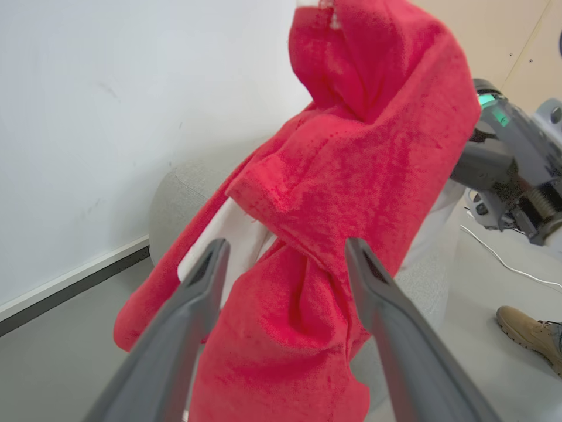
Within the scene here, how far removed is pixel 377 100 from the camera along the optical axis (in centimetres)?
12.5

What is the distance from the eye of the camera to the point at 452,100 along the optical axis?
12.2cm

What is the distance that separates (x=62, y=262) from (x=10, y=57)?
0.370 metres

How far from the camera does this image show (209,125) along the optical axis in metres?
0.742

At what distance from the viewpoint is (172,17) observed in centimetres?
53.8

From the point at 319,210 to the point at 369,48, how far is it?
70mm

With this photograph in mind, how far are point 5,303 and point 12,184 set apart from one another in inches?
9.20

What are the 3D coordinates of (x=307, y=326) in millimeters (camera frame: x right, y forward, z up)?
(12, 124, -51)

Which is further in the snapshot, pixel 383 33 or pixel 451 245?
pixel 451 245

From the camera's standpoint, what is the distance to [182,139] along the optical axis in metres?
0.690

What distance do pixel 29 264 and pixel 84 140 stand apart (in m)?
0.248

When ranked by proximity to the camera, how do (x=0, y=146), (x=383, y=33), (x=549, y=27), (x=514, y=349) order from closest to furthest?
(x=383, y=33), (x=0, y=146), (x=514, y=349), (x=549, y=27)

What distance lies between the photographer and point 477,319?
87.9 centimetres

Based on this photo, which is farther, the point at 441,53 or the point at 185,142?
the point at 185,142

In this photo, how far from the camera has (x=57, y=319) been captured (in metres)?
0.609

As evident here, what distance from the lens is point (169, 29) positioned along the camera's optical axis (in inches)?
21.41

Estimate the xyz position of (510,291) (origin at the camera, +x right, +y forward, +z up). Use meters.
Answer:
(0.852, 1.026, -0.297)

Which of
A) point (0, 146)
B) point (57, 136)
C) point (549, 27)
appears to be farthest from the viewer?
point (549, 27)

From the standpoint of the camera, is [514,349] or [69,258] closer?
[69,258]

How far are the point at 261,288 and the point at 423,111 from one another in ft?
0.337

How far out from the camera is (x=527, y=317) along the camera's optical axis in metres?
0.815

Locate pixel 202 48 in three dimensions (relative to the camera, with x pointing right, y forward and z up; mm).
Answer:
(-168, 625, 351)

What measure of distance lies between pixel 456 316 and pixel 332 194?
0.980m
